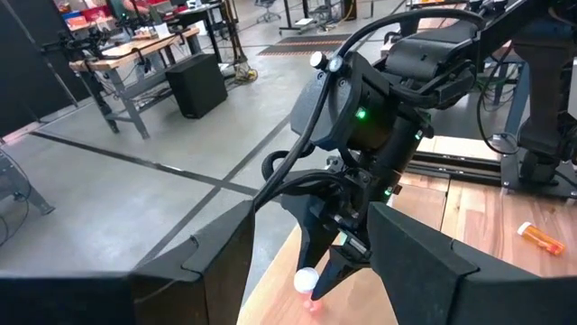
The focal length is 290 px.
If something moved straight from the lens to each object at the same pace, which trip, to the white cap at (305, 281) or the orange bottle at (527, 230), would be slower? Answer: The orange bottle.
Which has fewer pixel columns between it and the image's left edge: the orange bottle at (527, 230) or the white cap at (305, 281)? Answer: The white cap.
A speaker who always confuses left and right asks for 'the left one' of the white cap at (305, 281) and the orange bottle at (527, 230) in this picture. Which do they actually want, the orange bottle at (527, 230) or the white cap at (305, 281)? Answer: The orange bottle.
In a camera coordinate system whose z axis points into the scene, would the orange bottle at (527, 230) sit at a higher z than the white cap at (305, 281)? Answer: Yes.
